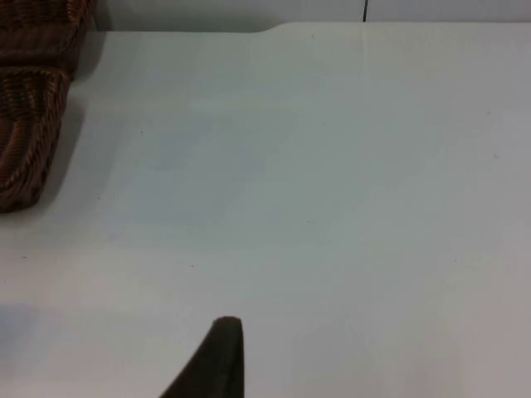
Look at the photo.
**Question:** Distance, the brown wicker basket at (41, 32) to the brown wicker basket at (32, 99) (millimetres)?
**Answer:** 183

